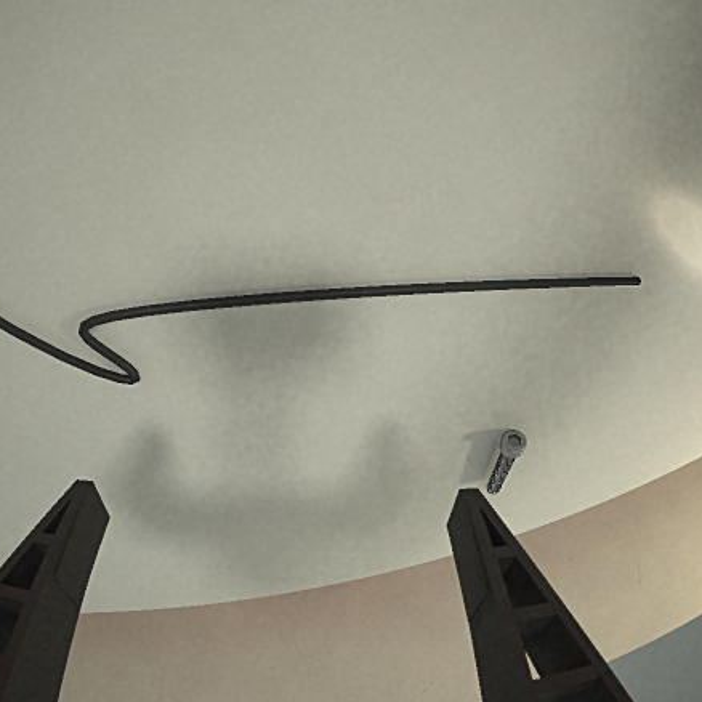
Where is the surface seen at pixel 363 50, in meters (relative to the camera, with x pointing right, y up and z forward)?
(0.004, 0.074, 0.097)

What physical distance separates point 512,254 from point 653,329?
0.118m

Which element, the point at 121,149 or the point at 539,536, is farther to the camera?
the point at 539,536

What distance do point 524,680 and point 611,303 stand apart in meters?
0.168

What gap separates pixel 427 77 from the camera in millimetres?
105

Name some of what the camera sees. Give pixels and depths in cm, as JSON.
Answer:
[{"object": "bolt", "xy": [510, 451], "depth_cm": 24.1}]

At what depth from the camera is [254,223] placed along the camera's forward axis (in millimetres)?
128

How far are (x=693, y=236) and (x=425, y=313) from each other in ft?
0.434

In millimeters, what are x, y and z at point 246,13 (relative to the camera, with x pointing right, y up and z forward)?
(-23, 78, 85)

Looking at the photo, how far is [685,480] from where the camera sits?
518 mm

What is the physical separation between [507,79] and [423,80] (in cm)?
2.5

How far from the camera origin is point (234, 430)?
20.2 centimetres

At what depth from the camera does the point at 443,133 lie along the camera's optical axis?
0.118m

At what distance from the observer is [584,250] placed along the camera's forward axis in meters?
0.160

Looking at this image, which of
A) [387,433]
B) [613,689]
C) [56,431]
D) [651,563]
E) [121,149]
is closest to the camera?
[613,689]

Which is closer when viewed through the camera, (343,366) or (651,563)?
(343,366)

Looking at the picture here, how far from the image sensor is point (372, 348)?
178 mm

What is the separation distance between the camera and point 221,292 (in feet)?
0.474
